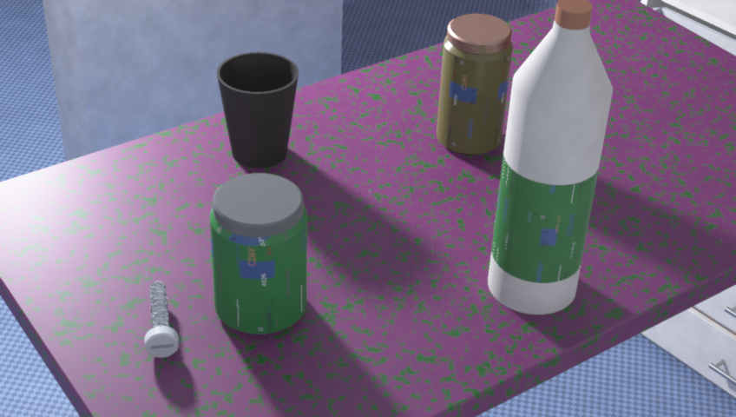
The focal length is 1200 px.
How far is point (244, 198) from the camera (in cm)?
108.3
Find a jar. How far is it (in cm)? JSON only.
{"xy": [474, 83], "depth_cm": 132.1}
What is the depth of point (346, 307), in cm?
116.8
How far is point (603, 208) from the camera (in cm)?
131.2
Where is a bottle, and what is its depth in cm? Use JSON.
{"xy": [550, 167], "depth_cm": 106.5}
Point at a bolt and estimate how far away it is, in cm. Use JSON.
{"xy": [161, 330], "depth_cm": 108.8}
